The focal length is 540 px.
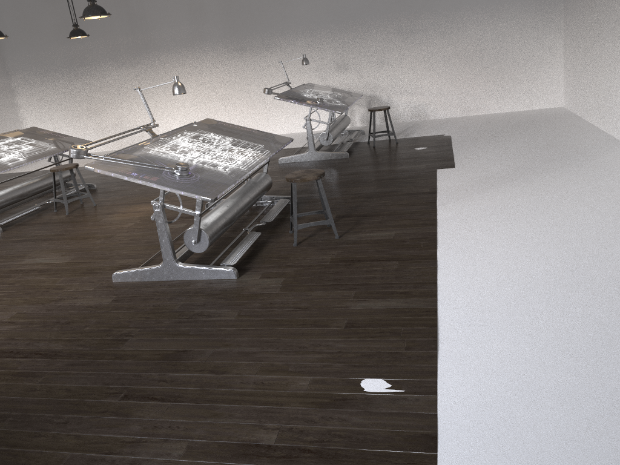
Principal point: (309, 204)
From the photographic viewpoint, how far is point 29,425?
2409 millimetres

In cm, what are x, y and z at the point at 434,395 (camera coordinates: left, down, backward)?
(-52, 80, -225)

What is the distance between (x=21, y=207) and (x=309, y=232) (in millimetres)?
4361

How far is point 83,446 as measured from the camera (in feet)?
7.31

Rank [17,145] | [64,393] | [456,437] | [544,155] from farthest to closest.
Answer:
[17,145], [544,155], [64,393], [456,437]

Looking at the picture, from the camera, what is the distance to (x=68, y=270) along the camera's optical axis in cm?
432

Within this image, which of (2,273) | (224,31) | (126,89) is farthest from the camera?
(126,89)

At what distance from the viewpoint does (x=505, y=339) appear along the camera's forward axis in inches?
101

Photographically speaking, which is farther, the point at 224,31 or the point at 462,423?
the point at 224,31

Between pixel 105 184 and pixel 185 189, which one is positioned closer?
pixel 185 189

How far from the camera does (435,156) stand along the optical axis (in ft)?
21.4

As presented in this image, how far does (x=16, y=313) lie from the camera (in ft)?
11.9

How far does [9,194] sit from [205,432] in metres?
5.04

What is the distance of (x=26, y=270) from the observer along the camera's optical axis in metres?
4.45

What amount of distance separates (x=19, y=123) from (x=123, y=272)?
8.86 metres

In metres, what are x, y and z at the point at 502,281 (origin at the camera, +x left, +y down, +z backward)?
(-1.13, 0.45, -3.15)

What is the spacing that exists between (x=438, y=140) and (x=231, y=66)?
4.29m

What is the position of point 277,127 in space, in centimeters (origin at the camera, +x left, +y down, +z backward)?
(61, -143, -995)

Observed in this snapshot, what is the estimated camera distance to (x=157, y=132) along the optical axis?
10.5 m

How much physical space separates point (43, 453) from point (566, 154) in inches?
216

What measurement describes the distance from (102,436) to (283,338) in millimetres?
979

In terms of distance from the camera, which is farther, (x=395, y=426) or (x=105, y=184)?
(x=105, y=184)

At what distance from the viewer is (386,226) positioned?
4.33m
